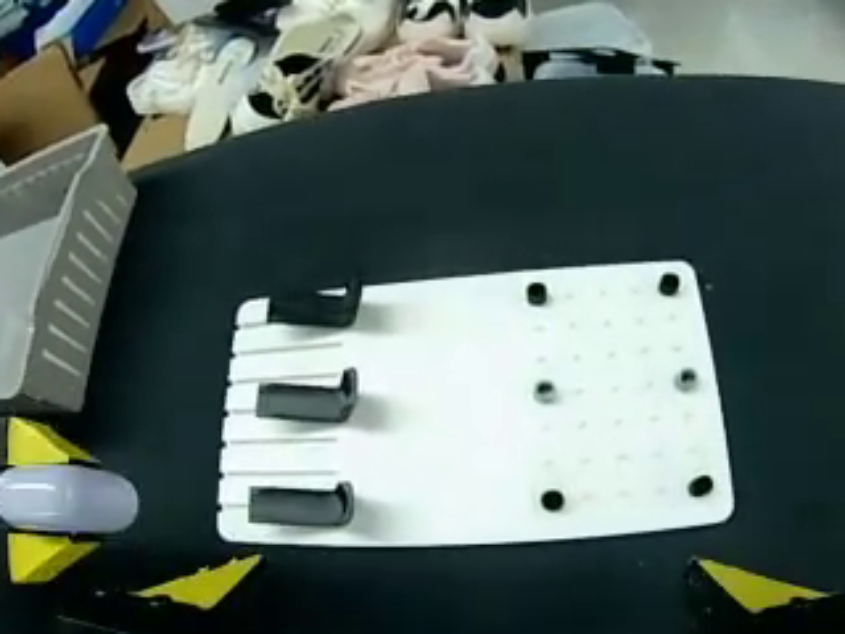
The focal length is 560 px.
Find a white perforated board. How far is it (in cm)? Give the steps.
Position in the image: (450, 450)
Edge pixels: (458, 279), (479, 543)
Size in pixels = √((479 - 458)² + (543 - 279)²) = 265 px
Physical size ≈ 15.7 cm
Distance from the camera = focal length × physical size / size in pixels = 560 × 15.7 / 265 = 33.2 cm
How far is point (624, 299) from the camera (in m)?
0.33
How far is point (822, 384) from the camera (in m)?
0.30
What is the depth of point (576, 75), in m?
1.17
